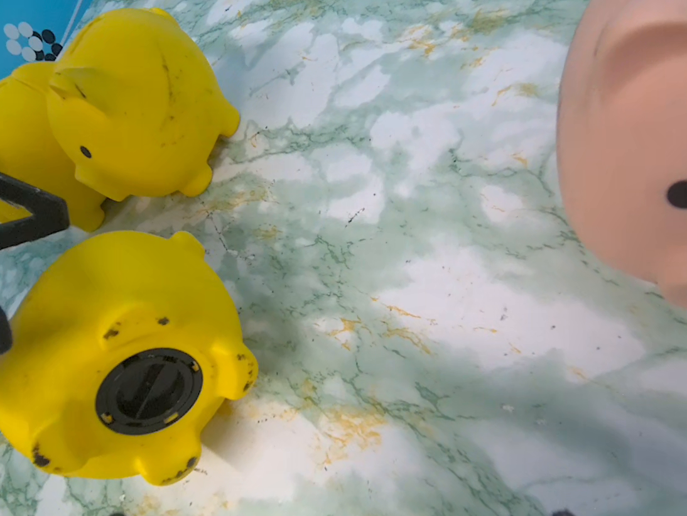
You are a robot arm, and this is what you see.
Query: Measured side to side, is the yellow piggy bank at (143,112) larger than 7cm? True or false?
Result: True.
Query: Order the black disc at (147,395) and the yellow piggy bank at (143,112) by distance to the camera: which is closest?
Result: That's the black disc.
